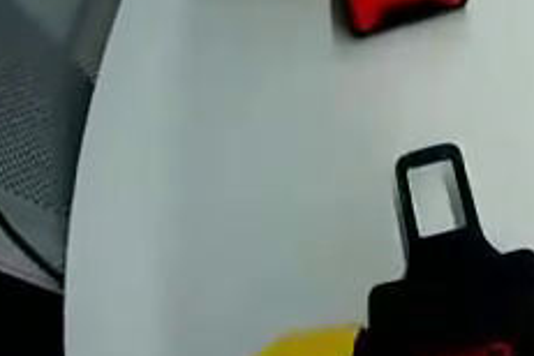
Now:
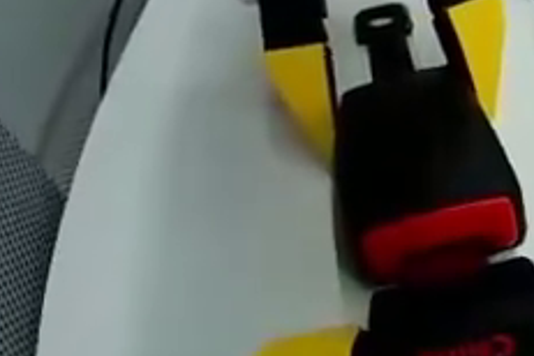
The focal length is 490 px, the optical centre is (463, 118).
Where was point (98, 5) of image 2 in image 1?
out of view
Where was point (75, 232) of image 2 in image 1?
[119, 61]
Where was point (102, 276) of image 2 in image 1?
[144, 81]
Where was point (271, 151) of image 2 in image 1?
out of view
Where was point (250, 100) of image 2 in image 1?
out of view
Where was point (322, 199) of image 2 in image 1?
out of view
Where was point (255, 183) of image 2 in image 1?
out of view
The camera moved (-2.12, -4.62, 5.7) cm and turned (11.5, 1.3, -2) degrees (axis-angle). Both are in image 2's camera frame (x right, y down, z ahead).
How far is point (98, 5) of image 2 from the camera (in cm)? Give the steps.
Match in image 1: out of view, so can't triangulate
Depth by eye ≈ 31.9 cm
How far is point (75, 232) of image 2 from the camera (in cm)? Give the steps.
Match in image 1: (119, 61)
Lens distortion: too large to triangulate
Depth by eye ≈ 16.7 cm
